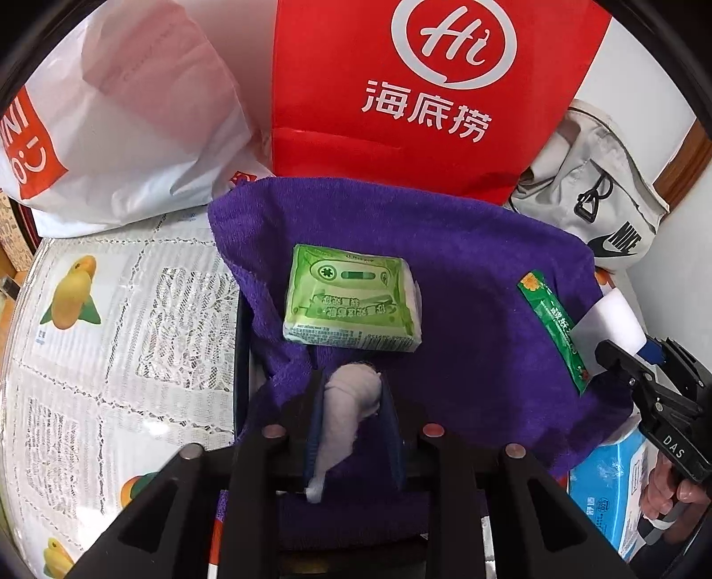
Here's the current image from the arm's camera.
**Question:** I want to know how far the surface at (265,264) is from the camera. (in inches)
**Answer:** About 5.4 inches from the camera.

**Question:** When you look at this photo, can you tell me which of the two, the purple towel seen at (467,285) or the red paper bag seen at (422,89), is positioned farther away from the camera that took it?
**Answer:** I'd go with the purple towel.

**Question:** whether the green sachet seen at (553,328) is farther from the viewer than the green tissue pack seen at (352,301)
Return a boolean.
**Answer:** true

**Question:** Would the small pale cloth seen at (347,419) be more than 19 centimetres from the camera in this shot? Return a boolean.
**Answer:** false

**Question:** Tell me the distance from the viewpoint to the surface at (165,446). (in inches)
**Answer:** 4.4 inches.

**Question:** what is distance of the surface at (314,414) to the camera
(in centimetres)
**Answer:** I'd estimate 8.3 centimetres.

